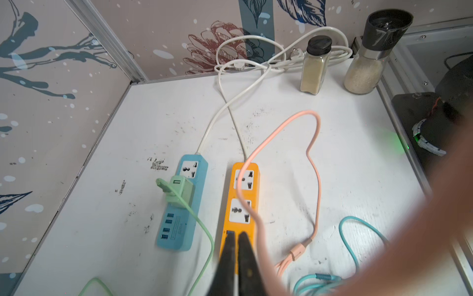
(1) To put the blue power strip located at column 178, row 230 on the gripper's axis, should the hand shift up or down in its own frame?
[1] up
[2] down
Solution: 2
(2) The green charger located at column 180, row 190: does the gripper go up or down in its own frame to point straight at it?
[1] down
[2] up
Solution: 1
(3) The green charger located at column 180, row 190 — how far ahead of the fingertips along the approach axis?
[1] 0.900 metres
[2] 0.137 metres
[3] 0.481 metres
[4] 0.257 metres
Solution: 2
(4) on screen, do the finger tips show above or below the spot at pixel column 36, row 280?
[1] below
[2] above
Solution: 2
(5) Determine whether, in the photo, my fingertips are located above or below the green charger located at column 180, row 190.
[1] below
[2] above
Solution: 1
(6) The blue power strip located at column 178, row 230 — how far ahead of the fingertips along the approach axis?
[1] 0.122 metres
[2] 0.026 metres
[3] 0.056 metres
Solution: 1
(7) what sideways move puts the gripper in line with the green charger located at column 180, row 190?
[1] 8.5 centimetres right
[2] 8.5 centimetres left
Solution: 2
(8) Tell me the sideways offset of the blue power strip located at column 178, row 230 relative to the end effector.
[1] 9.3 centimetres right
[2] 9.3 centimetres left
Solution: 2
